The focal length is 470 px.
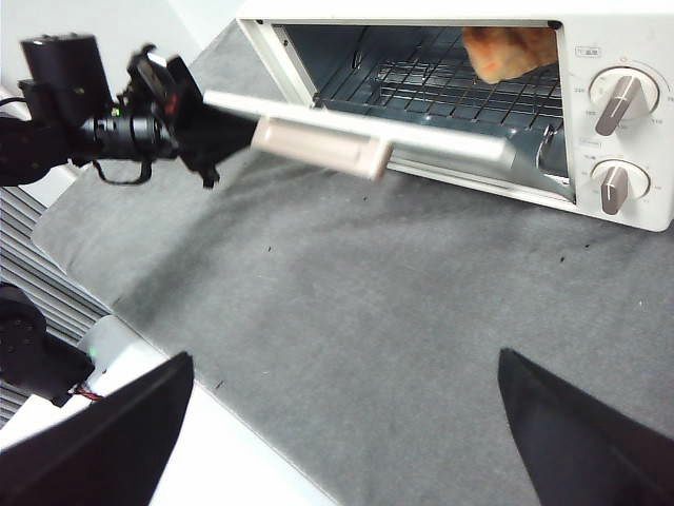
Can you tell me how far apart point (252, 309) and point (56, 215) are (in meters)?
0.48

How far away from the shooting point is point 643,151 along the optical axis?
0.974 feet

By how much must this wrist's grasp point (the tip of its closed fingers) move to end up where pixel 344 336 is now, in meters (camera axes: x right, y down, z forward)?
(-0.001, 0.049, 0.313)

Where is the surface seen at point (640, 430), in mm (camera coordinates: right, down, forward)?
(50, 30, 81)

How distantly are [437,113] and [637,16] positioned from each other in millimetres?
297

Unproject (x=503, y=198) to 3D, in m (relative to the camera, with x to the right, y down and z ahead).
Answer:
(0.150, -0.050, 0.451)

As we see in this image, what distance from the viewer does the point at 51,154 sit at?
16.48 inches

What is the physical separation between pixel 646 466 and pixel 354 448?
0.33 meters

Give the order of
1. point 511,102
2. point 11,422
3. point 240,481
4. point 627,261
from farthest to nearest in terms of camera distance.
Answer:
point 11,422 → point 511,102 → point 240,481 → point 627,261

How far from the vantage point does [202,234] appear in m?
0.60

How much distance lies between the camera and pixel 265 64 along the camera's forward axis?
47.3 centimetres

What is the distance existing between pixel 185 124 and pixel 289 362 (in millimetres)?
236

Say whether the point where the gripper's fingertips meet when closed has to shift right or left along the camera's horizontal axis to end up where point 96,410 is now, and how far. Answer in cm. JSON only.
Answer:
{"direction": "left", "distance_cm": 4.8}

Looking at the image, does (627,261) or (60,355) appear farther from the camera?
(60,355)

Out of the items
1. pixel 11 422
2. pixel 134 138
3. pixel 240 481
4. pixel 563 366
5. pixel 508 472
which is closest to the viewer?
pixel 508 472

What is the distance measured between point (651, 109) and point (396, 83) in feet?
1.07

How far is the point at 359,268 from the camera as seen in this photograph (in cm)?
47.4

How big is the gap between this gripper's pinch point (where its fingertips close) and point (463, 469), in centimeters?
26.1

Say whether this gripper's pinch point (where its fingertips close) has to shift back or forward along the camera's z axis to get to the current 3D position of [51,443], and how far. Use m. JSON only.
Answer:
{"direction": "back", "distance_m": 0.044}

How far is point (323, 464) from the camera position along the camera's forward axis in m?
0.38

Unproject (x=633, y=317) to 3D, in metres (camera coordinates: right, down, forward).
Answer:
(0.210, 0.048, 0.349)

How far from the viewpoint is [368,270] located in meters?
0.47

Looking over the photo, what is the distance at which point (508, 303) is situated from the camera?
39.3cm

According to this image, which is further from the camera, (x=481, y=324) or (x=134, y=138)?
(x=134, y=138)

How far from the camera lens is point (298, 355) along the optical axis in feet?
1.46

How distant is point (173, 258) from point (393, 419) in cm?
35.9

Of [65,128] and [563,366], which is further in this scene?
[65,128]
